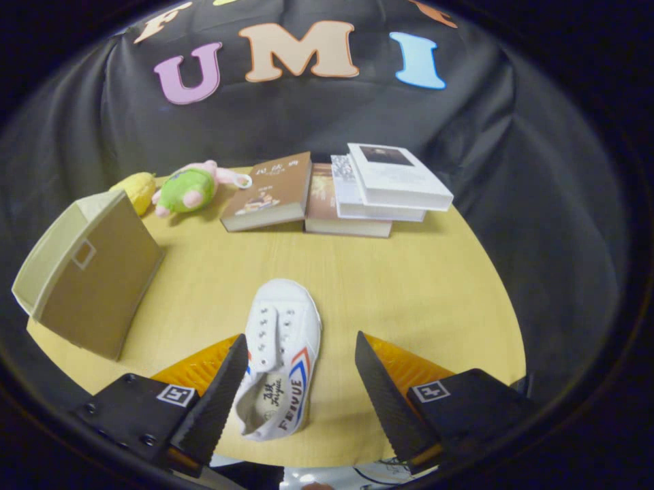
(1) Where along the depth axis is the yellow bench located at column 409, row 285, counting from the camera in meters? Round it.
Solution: 0.34
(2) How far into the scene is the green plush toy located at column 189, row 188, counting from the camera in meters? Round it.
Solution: 0.39
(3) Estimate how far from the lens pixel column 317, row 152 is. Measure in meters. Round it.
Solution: 0.76
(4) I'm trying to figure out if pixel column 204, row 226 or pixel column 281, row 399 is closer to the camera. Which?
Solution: pixel column 281, row 399
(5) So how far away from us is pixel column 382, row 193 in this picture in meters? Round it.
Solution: 0.35
